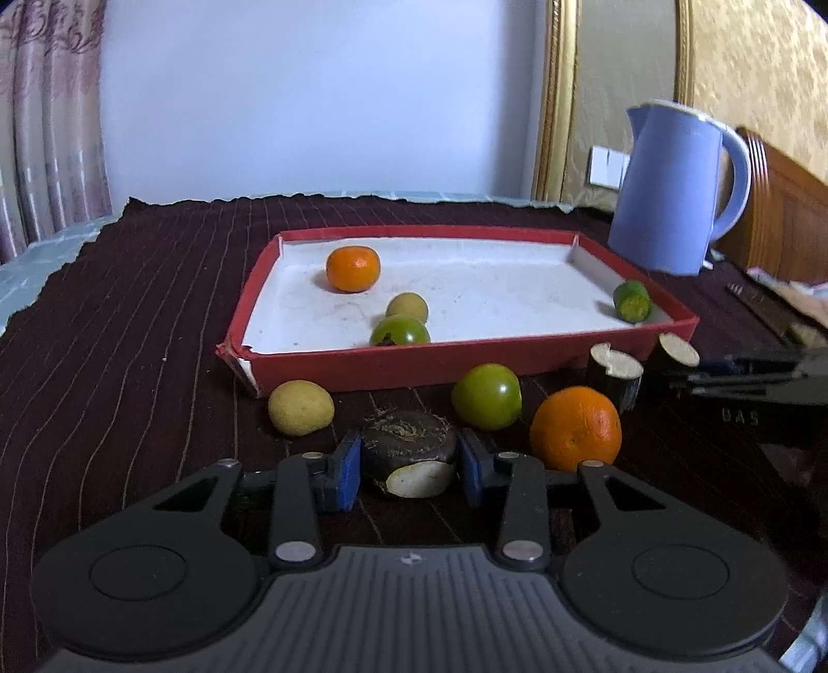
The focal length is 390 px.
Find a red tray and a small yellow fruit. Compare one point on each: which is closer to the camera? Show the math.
Red tray: at (466, 362), depth ≈ 20.3 cm
Small yellow fruit: at (301, 406), depth ≈ 16.9 cm
Comparison: 16.9 < 20.3
Closer to the camera: small yellow fruit
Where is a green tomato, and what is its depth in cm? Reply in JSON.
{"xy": [399, 331], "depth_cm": 20.6}
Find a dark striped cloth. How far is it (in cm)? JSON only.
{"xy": [129, 336], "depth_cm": 23.5}
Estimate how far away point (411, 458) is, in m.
0.13
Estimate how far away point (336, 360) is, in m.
0.18
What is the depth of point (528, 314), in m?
0.29
